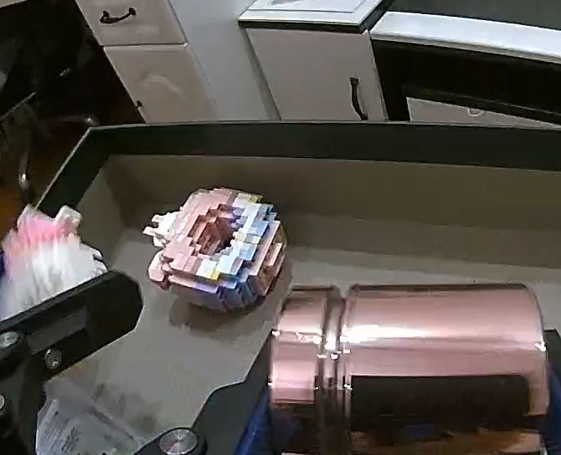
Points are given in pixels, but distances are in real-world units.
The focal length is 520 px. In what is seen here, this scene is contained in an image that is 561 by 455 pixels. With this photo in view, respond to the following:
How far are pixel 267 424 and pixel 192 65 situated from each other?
99.1 centimetres

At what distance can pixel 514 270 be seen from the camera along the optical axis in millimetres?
184

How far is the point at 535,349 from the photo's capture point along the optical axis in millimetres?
87

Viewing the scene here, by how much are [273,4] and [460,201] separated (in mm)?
948

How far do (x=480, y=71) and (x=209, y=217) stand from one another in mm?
759

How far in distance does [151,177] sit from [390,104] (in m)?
0.846

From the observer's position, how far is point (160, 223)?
0.750 feet

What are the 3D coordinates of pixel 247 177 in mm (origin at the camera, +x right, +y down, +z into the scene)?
(-15, -21, 226)

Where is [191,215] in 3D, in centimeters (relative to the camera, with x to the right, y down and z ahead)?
(-3.9, -0.5, 22.2)

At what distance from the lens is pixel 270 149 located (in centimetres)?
21.1

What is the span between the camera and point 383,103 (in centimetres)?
101.3

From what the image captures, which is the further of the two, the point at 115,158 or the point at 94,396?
the point at 115,158

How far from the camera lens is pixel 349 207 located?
0.700 feet

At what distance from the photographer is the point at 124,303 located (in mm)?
144

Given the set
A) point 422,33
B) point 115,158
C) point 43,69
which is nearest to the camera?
point 115,158

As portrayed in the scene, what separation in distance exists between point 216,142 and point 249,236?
44mm

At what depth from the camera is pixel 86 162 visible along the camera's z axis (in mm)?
247

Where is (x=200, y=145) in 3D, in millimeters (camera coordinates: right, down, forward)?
(-36, -36, 226)

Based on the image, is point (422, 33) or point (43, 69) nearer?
point (422, 33)

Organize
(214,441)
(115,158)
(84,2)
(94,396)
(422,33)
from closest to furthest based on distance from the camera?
(214,441)
(94,396)
(115,158)
(422,33)
(84,2)

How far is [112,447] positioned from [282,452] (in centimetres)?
9.2

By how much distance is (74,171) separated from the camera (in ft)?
0.790

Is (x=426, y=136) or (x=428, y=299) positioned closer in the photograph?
(x=428, y=299)
